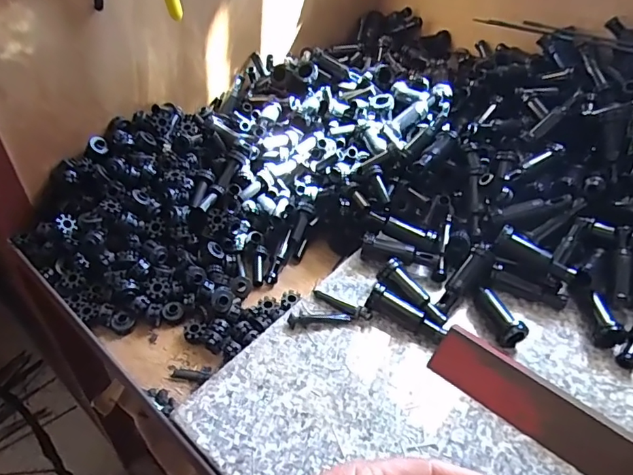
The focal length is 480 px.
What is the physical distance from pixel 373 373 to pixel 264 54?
0.41 metres

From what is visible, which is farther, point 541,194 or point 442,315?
point 541,194

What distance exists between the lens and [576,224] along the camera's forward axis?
0.44 metres

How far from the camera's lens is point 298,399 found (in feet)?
1.14

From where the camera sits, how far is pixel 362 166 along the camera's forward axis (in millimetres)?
473

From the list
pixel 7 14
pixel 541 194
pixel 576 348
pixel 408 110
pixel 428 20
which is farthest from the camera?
pixel 428 20

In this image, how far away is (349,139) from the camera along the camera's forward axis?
517mm

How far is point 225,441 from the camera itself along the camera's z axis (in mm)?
322

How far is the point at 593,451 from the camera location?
336mm

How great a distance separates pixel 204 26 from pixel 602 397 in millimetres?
488

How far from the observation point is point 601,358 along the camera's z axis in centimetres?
40.2

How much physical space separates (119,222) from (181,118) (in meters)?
0.14

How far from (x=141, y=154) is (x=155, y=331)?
17.1cm

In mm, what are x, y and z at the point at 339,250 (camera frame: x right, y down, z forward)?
(23, 14, 491)

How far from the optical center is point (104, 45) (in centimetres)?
41.4

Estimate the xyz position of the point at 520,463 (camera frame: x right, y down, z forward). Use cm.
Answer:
(13.6, 15.2, 33.6)

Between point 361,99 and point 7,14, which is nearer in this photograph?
point 7,14

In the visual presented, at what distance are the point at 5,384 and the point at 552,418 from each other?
4.146 feet

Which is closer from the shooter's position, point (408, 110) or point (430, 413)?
point (430, 413)

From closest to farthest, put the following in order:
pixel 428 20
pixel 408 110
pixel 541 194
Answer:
1. pixel 541 194
2. pixel 408 110
3. pixel 428 20

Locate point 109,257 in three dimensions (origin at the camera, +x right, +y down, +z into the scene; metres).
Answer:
(-0.182, 0.018, 0.409)

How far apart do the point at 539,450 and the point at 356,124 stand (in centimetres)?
33.7

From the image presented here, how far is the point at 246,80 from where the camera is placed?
57.4 cm
